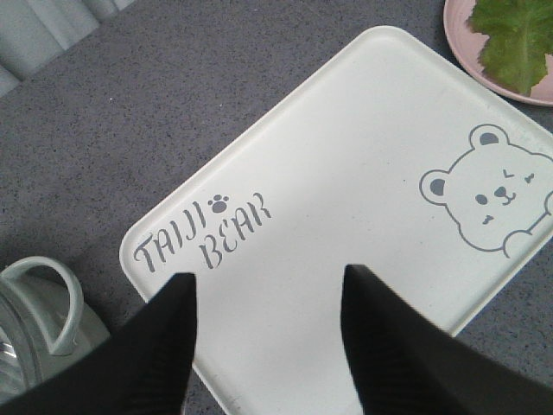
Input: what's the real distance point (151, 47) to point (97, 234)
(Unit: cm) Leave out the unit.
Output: 23.5
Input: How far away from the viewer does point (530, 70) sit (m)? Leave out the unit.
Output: 0.417
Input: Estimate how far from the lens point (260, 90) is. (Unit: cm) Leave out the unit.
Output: 46.9
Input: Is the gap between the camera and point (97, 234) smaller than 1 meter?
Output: yes
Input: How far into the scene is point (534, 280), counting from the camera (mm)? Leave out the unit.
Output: 359
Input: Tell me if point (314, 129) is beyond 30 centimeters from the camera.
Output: yes
